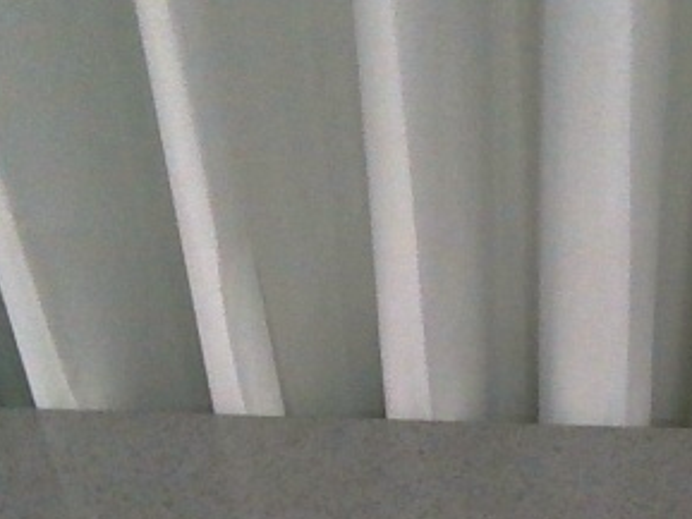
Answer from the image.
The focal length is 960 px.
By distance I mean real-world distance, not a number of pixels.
I'm wondering how far the spot at pixel (556, 125) is from the spot at pixel (154, 46). No need to be exact.
230mm
From this vantage point, how far off is the spot at pixel (302, 235)? No need to be exact.
653mm
Where along the depth axis is the spot at pixel (154, 46), counting from the camera? No need to be exact.
573mm
